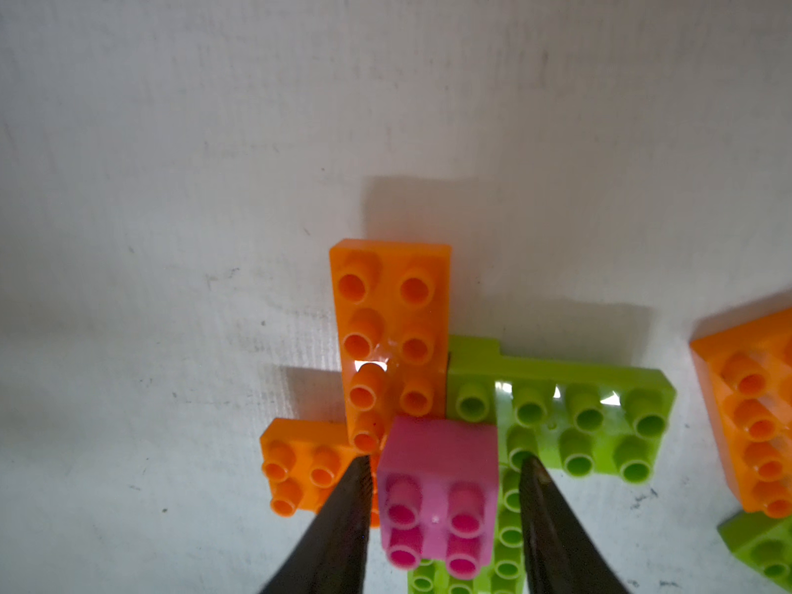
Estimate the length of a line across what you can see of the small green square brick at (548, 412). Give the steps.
Physical span ≈ 6.2 cm
Endpoints: (447, 393), (662, 434)
Apparent span = √((662 - 447)² + (434 - 393)²) = 219 px
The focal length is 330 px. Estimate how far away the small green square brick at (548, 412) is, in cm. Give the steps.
Distance = focal length · physical span / apparent span = 330 · 6.2 / 219 = 9.3 cm
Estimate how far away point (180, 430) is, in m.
0.141
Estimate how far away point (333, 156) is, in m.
0.100
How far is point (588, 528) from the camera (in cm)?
14.3
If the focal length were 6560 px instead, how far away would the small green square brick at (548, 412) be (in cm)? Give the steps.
Distance = focal length · physical span / apparent span = 6560 · 6.2 / 219 = 185.7 cm
